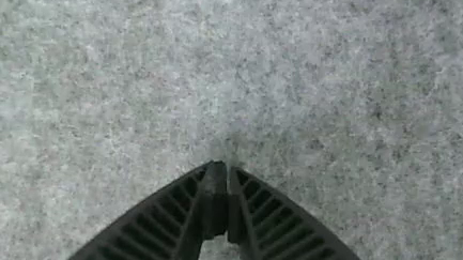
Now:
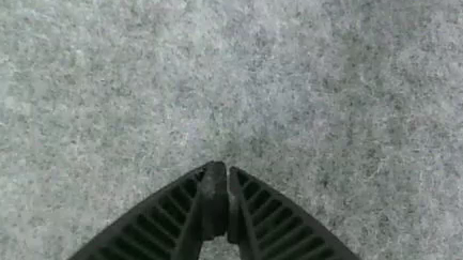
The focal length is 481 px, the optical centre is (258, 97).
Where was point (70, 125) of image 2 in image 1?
[99, 121]
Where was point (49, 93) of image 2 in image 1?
[72, 95]
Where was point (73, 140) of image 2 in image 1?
[106, 135]
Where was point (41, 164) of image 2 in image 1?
[83, 165]
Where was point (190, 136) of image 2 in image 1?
[220, 101]
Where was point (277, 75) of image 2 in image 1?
[296, 13]
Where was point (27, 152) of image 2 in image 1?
[67, 157]
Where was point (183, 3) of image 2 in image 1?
out of view
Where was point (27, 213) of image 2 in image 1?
[83, 214]
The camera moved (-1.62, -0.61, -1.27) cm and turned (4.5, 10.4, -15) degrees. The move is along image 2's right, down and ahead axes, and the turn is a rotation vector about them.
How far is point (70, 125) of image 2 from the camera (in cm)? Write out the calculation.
In image 1: (99, 121)
Lens distortion: small
Without the rotation = (99, 121) rotated by (-4.5, -10.4, 15) degrees = (-11, 104)
Shift in x = -11 - 70 = -81 px
Pixels from centre = -11 - 258 = -269 px
Depth = (focal length × move right - pixels from centre × move ahead) / shift = (481 × (-1.62) - (-269) × (-1.27)) / (-81) = (-779.22 - 341.63) / (-81) = -1120.85 / (-81) = 13.8 cm
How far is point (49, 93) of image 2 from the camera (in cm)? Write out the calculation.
In image 1: (72, 95)
Lens distortion: small
Without the rotation = (72, 95) rotated by (-4.5, -10.4, 15) degrees = (-33, 69)
Shift in x = -33 - 49 = -82 px
Pixels from centre = -33 - 258 = -291 px
Depth = (focal length × move right - pixels from centre × move ahead) / shift = (481 × (-1.62) - (-291) × (-1.27)) / (-82) = (-779.22 - 369.57) / (-82) = -1148.79 / (-82) = 14.0 cm
